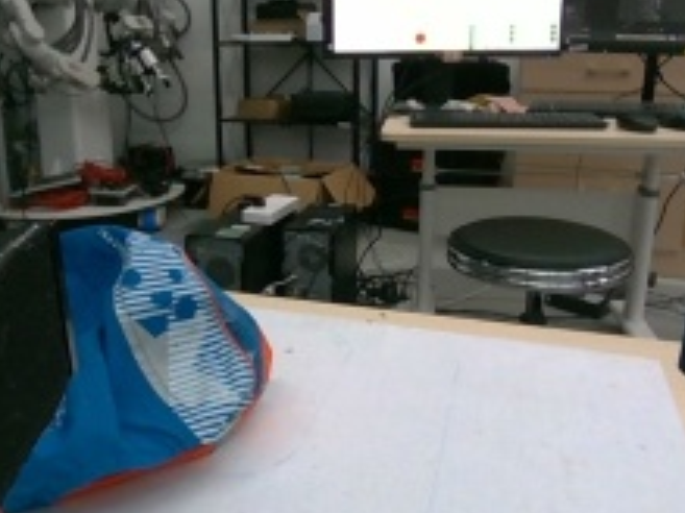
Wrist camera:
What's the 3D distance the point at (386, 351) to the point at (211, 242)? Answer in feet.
The direct distance between the point at (386, 351) and the point at (211, 242) works out to 4.3 feet.
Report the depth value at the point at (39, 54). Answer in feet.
The z-distance from the camera to the point at (39, 54) is 8.9 feet.
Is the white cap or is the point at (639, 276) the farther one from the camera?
There isn't a white cap in this view.
